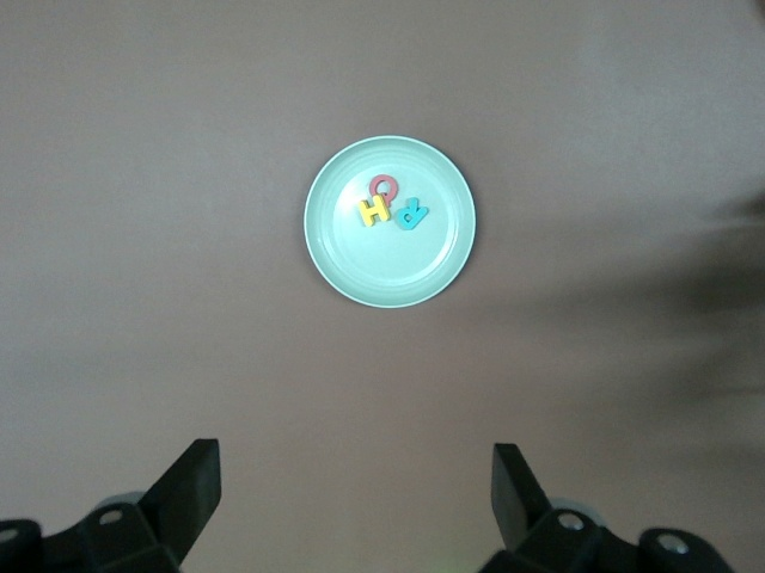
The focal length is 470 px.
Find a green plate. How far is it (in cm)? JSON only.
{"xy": [395, 273], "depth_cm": 56.8}
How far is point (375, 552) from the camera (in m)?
0.654
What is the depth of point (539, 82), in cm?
52.5
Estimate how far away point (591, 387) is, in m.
0.593
